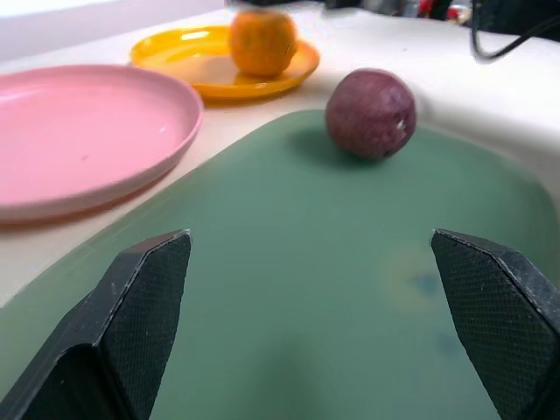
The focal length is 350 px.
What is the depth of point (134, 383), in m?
0.064
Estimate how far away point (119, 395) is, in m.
0.060
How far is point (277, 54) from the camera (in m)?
0.346
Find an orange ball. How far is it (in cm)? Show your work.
Location: (262, 40)
Endpoints: (229, 44), (295, 44)
Size in pixels = 295 - 229 = 66 px
Physical size ≈ 6.7 cm
Depth = focal length × physical size / size in pixels = 350 × 6.7 / 66 = 35.5 cm
